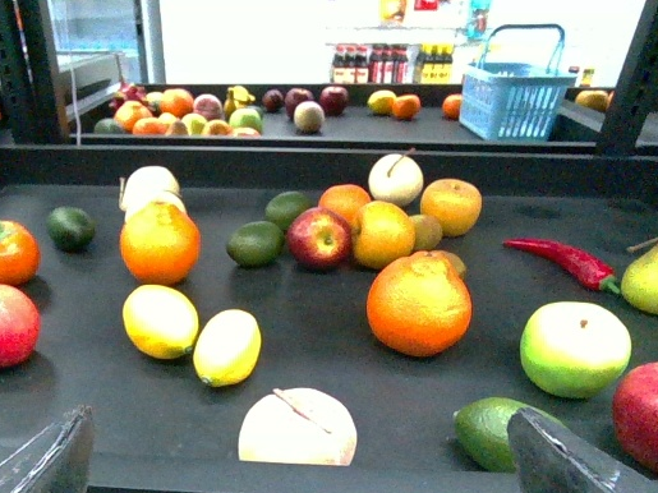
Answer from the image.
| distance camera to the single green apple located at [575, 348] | 421 millimeters |
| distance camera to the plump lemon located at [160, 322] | 482 millimeters |
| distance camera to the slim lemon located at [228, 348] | 454 millimeters |
